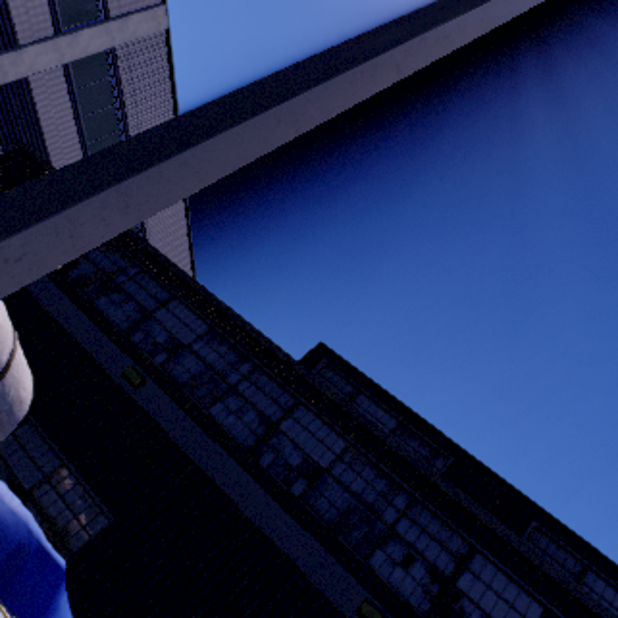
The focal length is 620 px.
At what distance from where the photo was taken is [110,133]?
908 inches

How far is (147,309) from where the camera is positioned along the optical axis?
13.9 meters

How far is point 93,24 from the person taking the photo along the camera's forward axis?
19619 mm

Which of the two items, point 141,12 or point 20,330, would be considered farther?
point 141,12

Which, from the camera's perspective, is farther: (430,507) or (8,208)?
(430,507)

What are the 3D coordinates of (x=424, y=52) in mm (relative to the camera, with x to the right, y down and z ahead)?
(500, -1112, 2510)

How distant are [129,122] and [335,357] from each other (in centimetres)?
1321

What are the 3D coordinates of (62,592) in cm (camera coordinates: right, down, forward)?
(-257, 286, 710)

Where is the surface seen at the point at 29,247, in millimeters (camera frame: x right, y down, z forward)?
(-715, -167, 1579)

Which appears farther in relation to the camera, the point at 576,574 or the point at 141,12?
the point at 141,12

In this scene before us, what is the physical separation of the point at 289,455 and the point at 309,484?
0.63m

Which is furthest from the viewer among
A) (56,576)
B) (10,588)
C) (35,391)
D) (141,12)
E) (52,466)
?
(141,12)

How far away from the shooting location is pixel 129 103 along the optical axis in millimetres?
22750

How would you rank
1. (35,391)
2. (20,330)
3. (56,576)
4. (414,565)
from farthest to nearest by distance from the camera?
(20,330) > (35,391) > (414,565) > (56,576)

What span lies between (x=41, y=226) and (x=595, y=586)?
1478 centimetres

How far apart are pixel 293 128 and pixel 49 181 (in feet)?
2.80

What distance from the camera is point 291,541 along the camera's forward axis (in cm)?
1068

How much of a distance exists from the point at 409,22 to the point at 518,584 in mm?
10091

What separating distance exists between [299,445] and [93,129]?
52.7 feet

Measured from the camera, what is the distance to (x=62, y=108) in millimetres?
20802

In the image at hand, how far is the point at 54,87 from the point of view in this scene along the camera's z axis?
65.9ft

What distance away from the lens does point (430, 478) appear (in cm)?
1133

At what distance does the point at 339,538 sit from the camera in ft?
35.5
